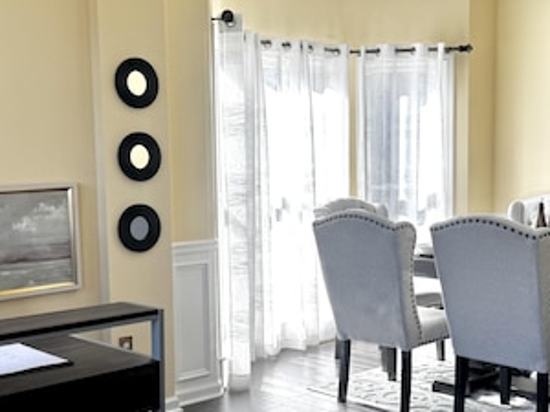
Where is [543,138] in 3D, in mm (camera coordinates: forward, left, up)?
(6190, -2008, 505)

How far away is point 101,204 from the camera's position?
396cm

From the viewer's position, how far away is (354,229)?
4062 millimetres

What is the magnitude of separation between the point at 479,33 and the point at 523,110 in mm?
670

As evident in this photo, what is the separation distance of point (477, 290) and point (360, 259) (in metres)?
0.63

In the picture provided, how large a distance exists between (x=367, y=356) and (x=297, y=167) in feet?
4.42

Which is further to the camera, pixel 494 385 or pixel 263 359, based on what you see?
pixel 263 359

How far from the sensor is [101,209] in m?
3.96

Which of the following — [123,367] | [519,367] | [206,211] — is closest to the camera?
[123,367]

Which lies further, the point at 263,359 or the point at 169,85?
the point at 263,359

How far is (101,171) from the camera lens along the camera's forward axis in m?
3.94

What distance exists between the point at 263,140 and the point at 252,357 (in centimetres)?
138

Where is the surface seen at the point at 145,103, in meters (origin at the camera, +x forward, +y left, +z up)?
(4.05, 0.63, 0.50)

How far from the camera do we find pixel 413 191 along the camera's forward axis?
6.10 m

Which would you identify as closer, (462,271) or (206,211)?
(462,271)

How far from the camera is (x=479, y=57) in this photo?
20.6 ft

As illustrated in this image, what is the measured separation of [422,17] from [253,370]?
293cm

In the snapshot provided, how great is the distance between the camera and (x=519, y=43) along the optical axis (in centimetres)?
628

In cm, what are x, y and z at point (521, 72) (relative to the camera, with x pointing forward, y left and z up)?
(628, -186, 101)

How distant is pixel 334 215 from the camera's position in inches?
162

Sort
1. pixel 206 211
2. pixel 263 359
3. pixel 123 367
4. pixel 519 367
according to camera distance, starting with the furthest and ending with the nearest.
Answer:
pixel 263 359 → pixel 206 211 → pixel 519 367 → pixel 123 367

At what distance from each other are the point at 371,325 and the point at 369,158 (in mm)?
2123

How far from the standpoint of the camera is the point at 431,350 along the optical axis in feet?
18.1
